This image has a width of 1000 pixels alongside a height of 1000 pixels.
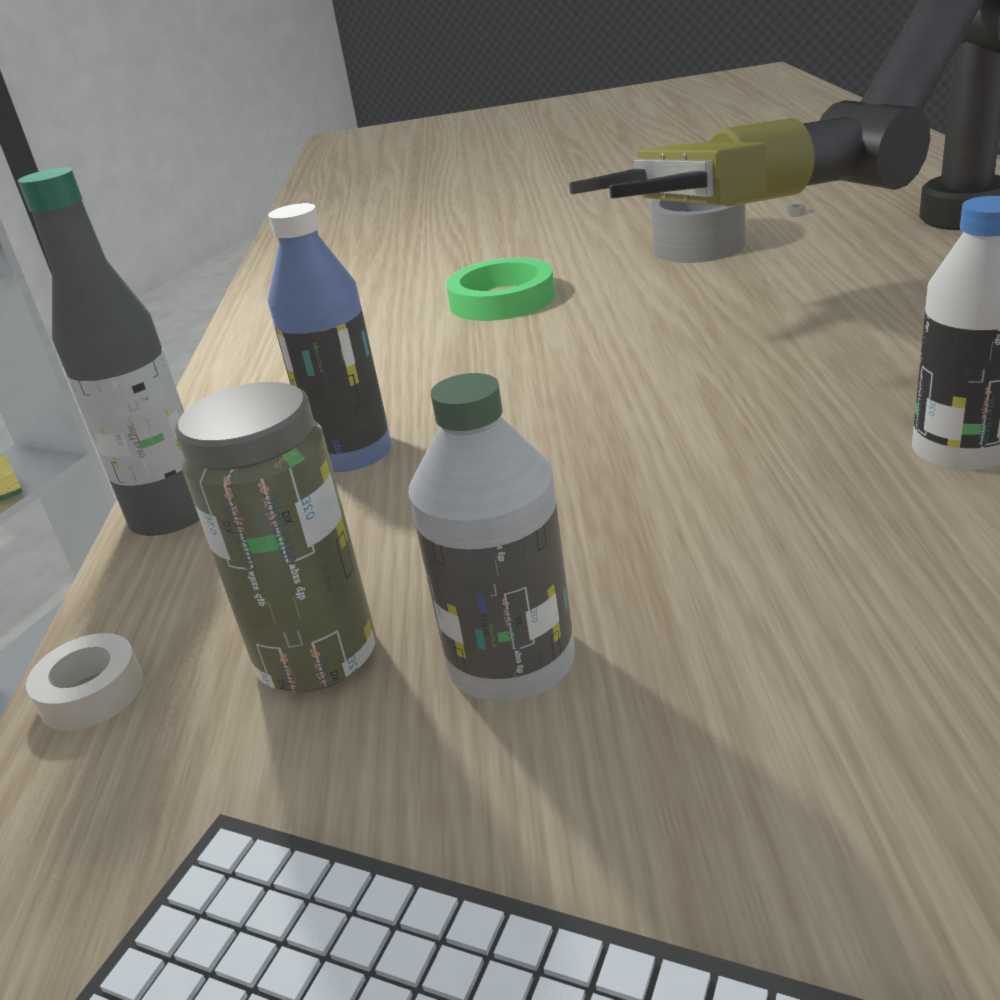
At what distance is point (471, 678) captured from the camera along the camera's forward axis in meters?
0.472

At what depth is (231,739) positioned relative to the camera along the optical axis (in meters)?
0.478

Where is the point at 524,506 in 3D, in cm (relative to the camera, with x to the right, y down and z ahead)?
(1.1, 0.3, 42.2)

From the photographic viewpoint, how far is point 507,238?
43.54 inches

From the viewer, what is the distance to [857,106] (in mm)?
765

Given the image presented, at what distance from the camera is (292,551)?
1.476ft

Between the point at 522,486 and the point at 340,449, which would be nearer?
the point at 522,486

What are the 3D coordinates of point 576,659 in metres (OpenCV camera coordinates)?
(0.039, 0.081, 0.493)

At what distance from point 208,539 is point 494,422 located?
0.150 m

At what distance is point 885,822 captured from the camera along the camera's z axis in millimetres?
387

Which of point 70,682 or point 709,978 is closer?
point 709,978

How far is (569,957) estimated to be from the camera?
0.338 meters

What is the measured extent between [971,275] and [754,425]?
174 millimetres

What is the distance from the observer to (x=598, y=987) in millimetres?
329

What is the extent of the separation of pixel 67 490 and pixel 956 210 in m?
1.336

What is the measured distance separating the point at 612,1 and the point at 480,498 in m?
3.525

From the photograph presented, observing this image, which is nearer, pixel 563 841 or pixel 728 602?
pixel 563 841
